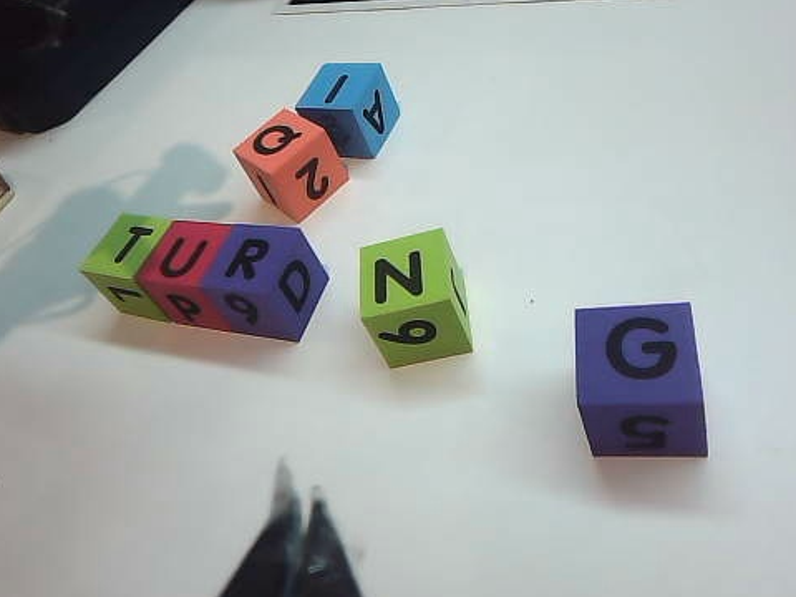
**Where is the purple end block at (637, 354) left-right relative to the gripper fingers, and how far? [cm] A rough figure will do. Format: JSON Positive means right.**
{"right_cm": 12}

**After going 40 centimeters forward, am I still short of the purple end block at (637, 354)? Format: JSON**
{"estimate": false}

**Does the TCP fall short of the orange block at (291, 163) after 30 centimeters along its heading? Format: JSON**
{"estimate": true}

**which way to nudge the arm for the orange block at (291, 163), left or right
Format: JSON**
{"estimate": "left"}

